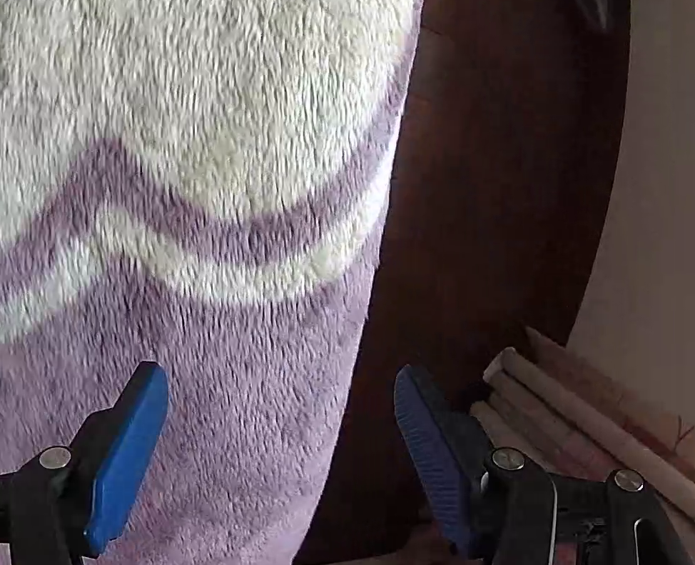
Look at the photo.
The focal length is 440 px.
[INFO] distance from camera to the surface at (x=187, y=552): 21 centimeters
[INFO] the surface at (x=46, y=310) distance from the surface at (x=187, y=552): 16 centimeters
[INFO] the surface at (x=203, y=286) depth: 17 centimeters
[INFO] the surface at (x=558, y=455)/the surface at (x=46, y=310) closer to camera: the surface at (x=46, y=310)
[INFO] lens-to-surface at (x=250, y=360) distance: 18 centimeters
